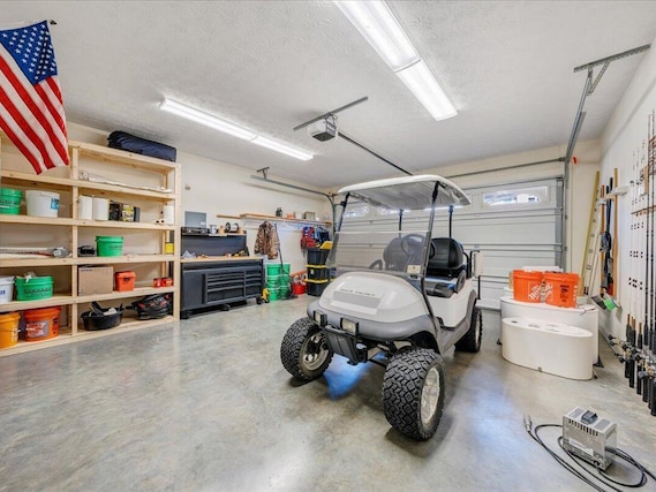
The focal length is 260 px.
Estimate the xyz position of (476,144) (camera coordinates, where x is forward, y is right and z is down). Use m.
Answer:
(5.03, 2.83, -1.93)

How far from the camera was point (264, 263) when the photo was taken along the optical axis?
6.92m

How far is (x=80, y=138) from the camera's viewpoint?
169 inches

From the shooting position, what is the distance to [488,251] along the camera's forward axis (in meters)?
5.83

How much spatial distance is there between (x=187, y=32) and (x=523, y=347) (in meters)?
4.73

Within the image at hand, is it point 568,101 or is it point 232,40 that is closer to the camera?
point 232,40

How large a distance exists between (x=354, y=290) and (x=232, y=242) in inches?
191

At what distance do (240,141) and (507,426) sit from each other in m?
5.40

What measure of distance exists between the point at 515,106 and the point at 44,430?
19.5ft

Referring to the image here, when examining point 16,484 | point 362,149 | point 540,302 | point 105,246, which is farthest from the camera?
point 362,149

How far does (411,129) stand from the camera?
14.4 feet

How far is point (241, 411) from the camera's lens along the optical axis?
2163mm

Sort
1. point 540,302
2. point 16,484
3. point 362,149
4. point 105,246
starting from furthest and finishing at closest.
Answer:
point 362,149 → point 105,246 → point 540,302 → point 16,484

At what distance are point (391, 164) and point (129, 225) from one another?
17.7ft

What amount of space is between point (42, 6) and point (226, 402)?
3.63 metres

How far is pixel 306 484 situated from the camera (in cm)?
151

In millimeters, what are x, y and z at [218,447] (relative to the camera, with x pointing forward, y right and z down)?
(1780, -739, 1361)

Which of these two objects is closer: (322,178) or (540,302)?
(540,302)

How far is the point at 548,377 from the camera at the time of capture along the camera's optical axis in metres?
2.77

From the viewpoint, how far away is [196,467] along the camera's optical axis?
1.62 metres

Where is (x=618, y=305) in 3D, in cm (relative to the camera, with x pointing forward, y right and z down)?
(338, 371, 76)

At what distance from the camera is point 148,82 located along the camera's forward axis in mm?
3161

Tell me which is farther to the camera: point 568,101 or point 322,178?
point 322,178
